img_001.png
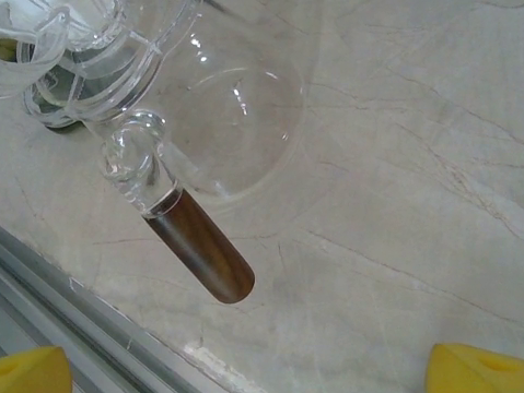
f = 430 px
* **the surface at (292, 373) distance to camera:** 8.2 inches
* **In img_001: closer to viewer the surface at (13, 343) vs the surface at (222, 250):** The surface at (222, 250)
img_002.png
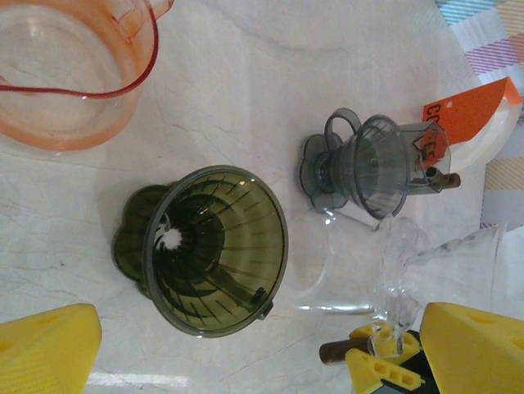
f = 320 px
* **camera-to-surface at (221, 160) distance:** 11.7 inches
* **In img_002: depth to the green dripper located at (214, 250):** 10.1 inches
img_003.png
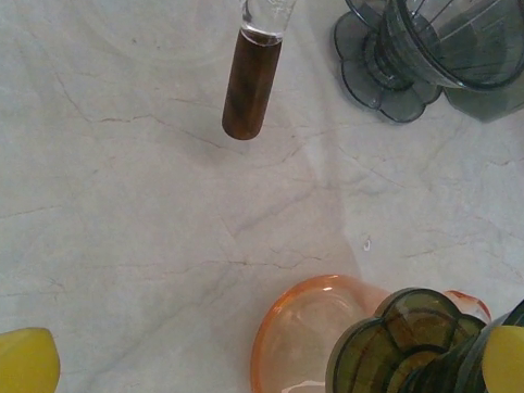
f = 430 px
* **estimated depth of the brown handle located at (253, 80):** 7.9 inches
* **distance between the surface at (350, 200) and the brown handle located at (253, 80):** 4.9 inches
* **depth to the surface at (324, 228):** 11.0 inches
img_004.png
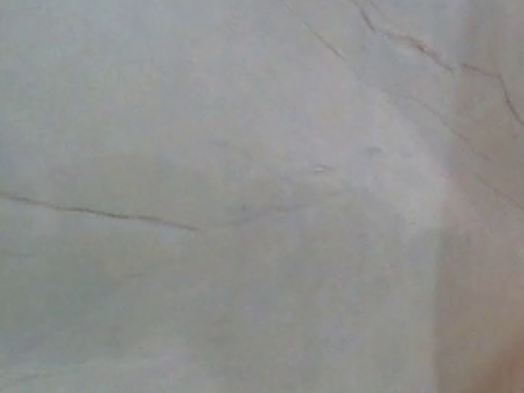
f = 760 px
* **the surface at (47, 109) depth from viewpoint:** 4.7 inches
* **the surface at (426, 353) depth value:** 6.3 inches
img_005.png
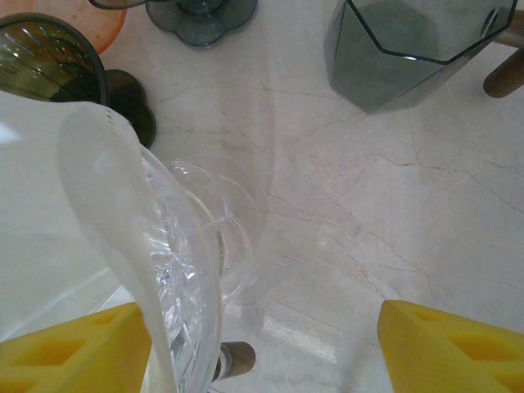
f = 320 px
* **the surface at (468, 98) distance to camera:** 9.6 inches
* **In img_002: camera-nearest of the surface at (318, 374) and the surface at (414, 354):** The surface at (414, 354)
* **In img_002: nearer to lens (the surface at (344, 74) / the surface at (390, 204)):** The surface at (390, 204)
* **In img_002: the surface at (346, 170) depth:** 13.0 inches
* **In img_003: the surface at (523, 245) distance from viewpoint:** 13.6 inches
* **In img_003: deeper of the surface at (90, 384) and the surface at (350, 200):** The surface at (350, 200)
